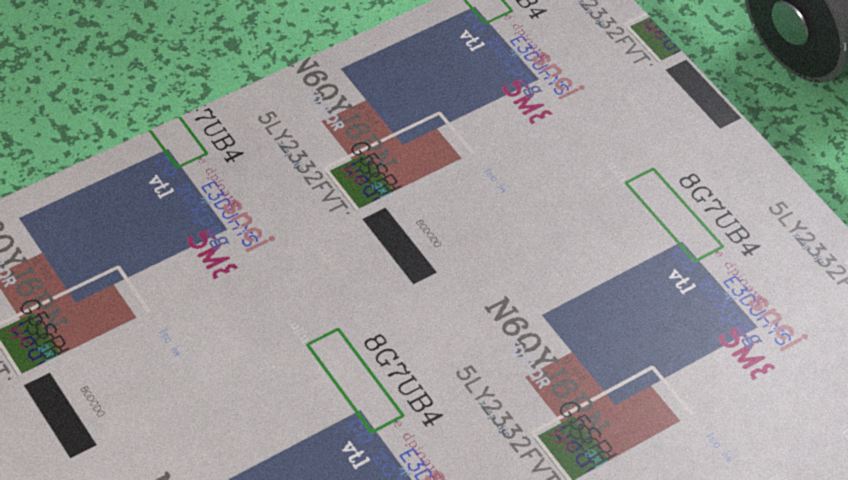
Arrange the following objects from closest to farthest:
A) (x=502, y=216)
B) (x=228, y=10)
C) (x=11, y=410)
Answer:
(x=11, y=410), (x=502, y=216), (x=228, y=10)

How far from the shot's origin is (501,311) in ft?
1.601

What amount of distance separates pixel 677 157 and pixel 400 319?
0.077m

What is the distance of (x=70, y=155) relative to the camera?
0.527 meters

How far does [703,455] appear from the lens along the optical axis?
467 mm

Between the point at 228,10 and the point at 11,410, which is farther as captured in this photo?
the point at 228,10

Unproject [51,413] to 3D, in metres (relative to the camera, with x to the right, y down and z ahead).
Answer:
(-0.077, 0.036, 0.471)

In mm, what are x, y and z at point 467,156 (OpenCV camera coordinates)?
(10, -19, 514)

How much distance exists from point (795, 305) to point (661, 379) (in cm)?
3.6

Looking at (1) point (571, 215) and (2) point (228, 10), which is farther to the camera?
(2) point (228, 10)

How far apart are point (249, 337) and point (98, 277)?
0.120 ft

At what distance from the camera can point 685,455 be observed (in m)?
0.467

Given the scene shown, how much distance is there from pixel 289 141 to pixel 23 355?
0.080m

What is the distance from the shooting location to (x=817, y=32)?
1.731 ft

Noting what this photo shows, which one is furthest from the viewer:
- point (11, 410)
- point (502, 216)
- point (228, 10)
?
point (228, 10)

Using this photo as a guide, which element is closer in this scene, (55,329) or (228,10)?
(55,329)

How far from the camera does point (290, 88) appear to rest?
52.5cm

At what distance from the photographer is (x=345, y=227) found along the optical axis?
501 mm

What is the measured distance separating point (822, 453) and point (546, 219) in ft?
0.265

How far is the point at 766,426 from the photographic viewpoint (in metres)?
0.471

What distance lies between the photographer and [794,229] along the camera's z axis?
502 millimetres

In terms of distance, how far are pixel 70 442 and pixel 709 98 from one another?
166mm

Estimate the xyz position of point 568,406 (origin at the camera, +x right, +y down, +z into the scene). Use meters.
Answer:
(0.030, 0.034, 0.473)
